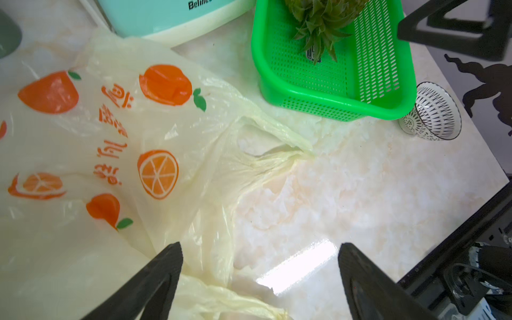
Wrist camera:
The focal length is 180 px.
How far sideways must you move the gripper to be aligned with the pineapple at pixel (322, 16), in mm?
I'd say 115 mm right.
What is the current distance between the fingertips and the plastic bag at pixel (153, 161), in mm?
Around 158 mm to the plastic bag at pixel (153, 161).
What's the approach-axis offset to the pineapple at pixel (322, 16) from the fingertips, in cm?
Approximately 32.4 cm.
